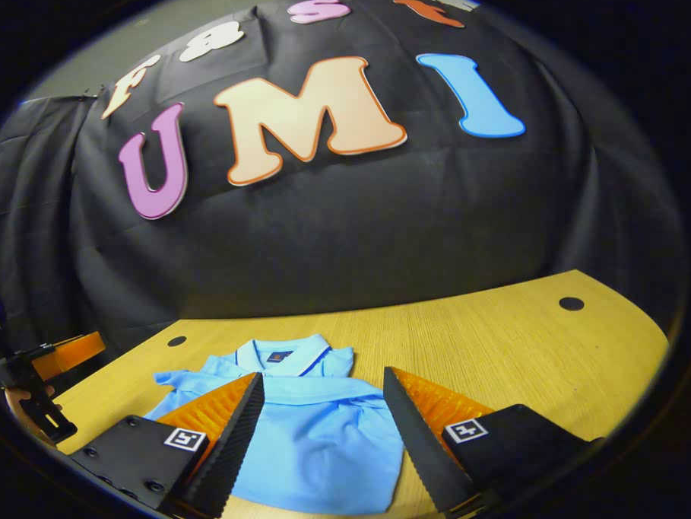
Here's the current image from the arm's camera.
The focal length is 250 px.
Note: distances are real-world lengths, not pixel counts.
Point (293, 334) lies at a distance from point (182, 313) of about 36 cm.
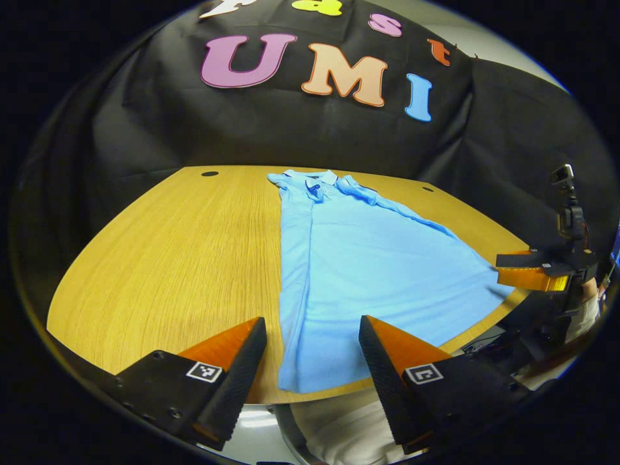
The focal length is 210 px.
Point (362, 259) lies at a distance from point (184, 300) of about 22 cm.
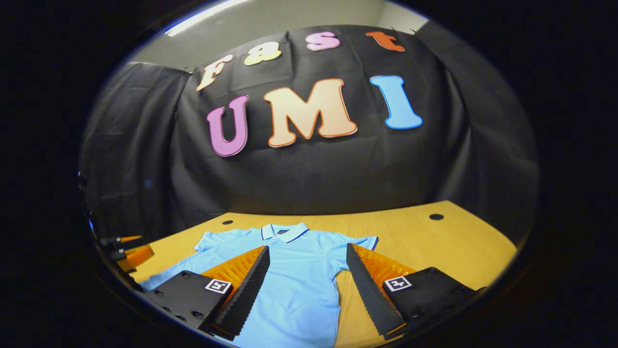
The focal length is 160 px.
Point (231, 77) lies at a distance from point (409, 239) of about 115 cm.
